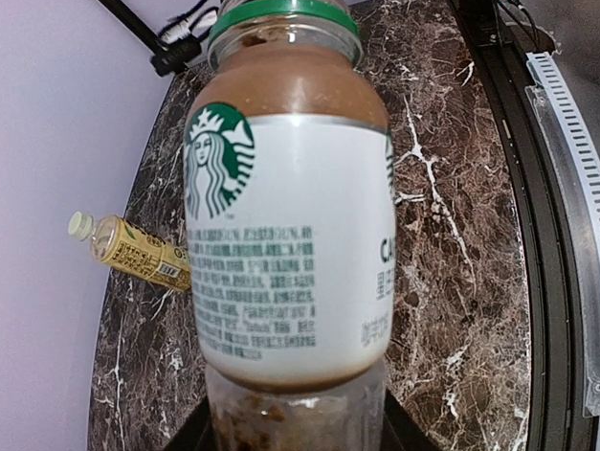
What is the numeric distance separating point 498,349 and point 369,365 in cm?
29.5

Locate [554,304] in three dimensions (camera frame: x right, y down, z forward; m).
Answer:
(0.259, 0.079, 0.257)

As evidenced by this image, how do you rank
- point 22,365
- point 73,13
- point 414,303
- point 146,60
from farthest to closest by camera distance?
point 146,60, point 73,13, point 22,365, point 414,303

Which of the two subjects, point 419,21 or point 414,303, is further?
point 419,21

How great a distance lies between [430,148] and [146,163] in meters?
0.593

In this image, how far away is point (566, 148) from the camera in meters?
0.299

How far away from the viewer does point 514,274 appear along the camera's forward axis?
0.951 feet

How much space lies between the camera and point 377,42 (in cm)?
50.8

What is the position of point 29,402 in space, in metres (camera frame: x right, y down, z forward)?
(-0.497, 0.328, 0.397)

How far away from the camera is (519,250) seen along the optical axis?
0.970 feet

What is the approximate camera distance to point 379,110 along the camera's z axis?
66 millimetres

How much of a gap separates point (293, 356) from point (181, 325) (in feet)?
1.510

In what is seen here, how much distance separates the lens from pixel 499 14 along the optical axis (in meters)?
0.395

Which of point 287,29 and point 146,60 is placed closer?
point 287,29

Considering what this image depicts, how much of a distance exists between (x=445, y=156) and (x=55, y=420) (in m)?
0.805

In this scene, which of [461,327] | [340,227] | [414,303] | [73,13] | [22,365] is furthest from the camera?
[73,13]

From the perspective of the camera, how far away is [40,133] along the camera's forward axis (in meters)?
0.493

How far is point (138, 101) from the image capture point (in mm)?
734

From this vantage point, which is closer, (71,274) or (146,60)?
(71,274)

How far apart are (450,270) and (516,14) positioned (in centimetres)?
44.9

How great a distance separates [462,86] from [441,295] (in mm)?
292

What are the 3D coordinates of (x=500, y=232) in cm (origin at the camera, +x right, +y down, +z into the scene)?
(21.9, 0.7, 31.2)

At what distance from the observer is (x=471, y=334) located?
290 millimetres
